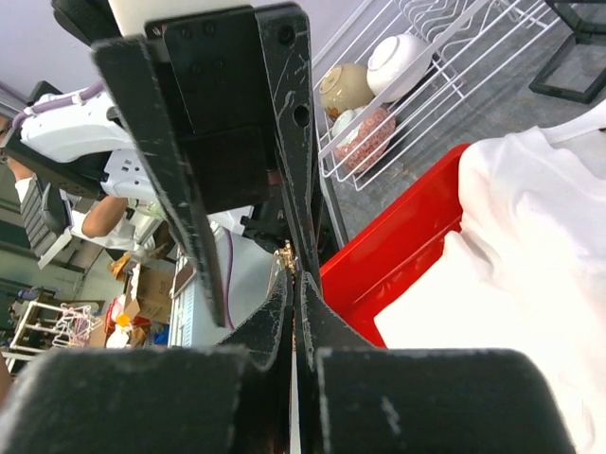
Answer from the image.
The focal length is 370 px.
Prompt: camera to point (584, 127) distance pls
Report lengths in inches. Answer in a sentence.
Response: Point (584, 127) sits 14.0 in from the camera.

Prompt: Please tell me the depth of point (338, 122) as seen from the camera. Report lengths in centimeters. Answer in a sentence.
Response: Point (338, 122) is at a depth of 58.8 cm.

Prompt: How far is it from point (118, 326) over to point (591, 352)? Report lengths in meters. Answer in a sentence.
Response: The segment joining point (118, 326) and point (591, 352) has a length of 3.179 m.

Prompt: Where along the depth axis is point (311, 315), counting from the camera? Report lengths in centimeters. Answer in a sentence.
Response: Seen from the camera, point (311, 315) lies at a depth of 9.7 cm.

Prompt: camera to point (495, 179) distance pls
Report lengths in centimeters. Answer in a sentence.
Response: The range from the camera to point (495, 179) is 32.5 cm.

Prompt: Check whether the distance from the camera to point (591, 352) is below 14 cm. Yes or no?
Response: No

